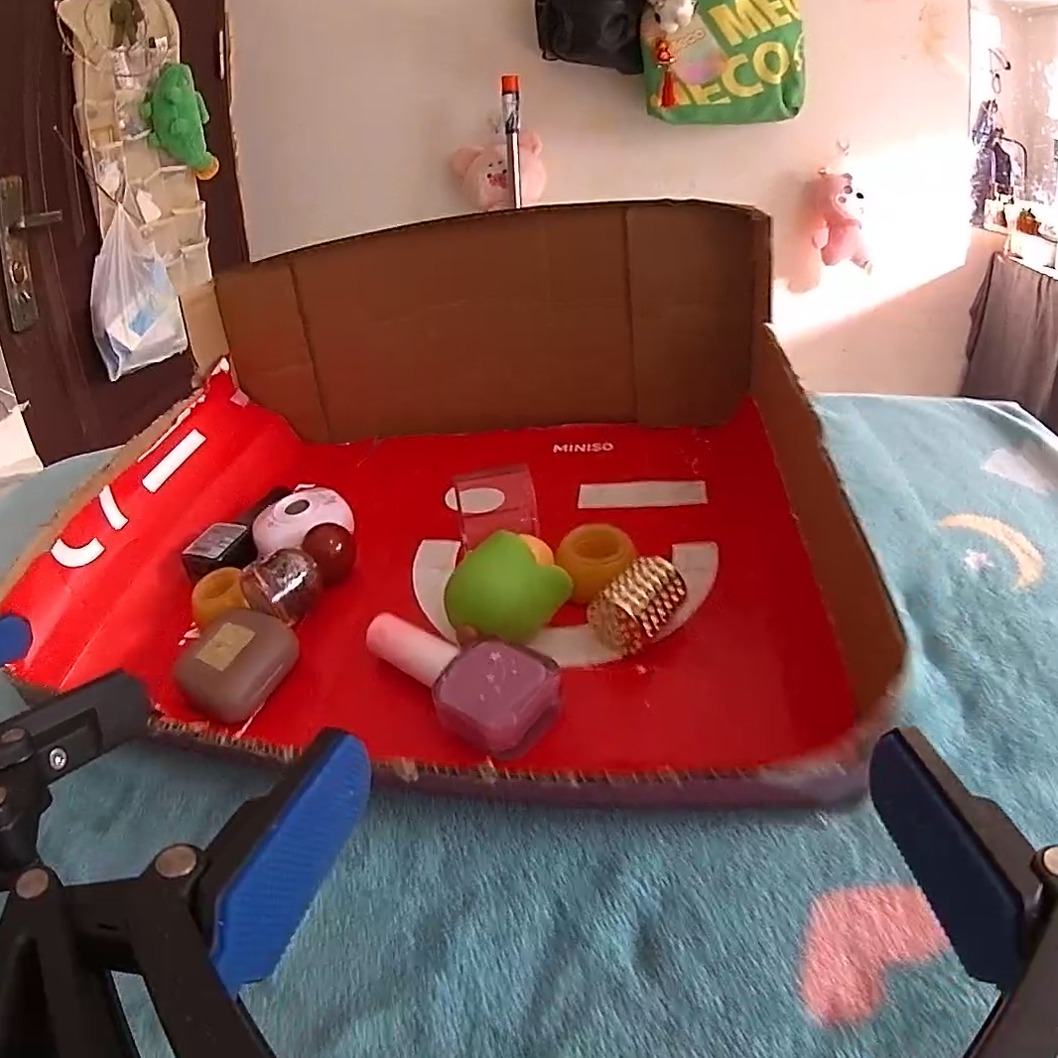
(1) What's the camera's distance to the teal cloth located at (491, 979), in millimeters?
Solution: Roughly 133 millimeters.
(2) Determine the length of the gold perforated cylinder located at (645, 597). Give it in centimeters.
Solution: Roughly 3.8 centimeters.
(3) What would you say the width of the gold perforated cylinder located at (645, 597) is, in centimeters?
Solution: Roughly 2.5 centimeters.
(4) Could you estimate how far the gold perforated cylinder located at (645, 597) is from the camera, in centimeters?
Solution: Roughly 21.5 centimeters.
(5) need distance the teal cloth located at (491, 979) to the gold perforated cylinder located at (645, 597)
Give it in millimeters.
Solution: Roughly 136 millimeters.
